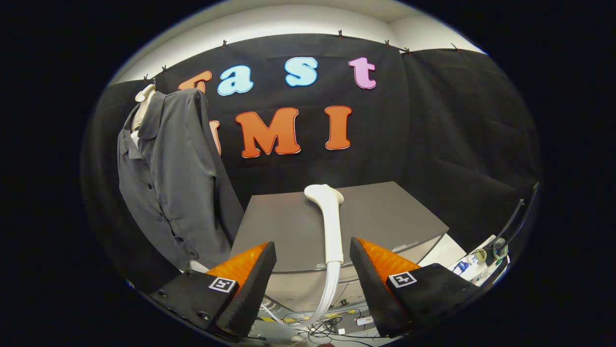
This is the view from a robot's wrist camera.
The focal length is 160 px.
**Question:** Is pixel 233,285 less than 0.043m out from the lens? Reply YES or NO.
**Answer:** NO.

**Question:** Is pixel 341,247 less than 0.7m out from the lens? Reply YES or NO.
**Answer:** YES.

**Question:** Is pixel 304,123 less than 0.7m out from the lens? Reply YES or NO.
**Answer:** NO.

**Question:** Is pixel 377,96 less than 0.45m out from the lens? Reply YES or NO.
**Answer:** NO.

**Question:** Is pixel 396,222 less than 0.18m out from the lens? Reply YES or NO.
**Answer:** NO.

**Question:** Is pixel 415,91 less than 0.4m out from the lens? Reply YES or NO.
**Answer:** NO.

